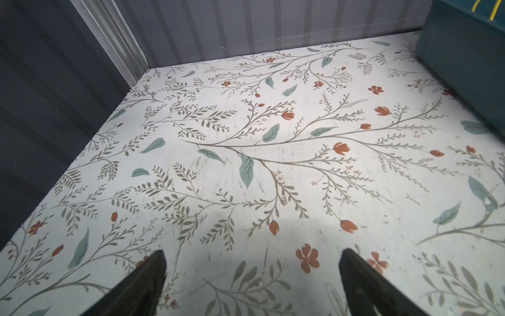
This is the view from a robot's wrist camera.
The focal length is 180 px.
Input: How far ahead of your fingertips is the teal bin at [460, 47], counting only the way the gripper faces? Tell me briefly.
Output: 14.8 cm ahead.
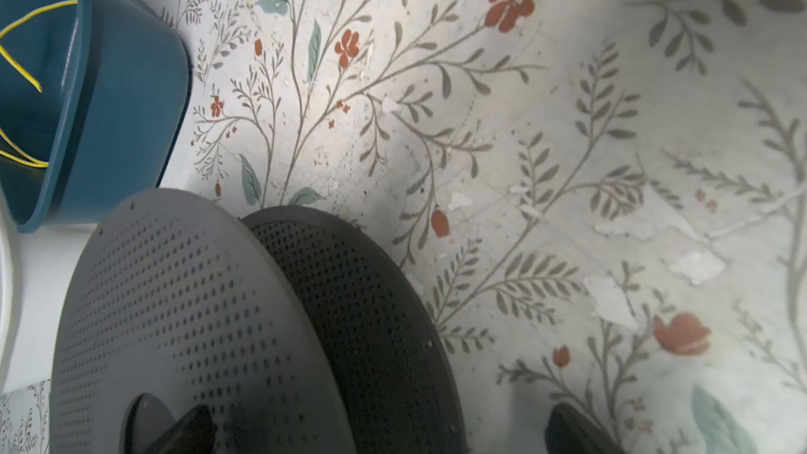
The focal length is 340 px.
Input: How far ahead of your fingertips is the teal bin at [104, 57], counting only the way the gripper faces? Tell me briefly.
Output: 14.6 cm ahead.
